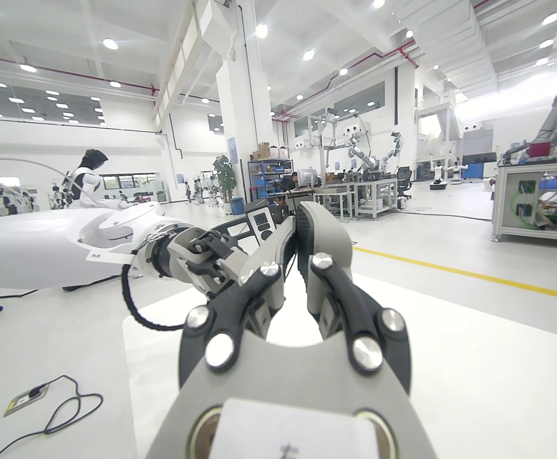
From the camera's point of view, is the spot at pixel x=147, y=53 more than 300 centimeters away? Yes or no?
yes
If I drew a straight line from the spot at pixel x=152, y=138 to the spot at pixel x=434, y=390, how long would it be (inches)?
356.4 inches
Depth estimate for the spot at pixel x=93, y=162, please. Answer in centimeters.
216.2 centimeters
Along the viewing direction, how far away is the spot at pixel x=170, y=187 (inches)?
276.2 inches
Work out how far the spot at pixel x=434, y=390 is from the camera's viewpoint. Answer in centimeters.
29.8 centimeters
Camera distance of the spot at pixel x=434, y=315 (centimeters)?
44.9 centimeters
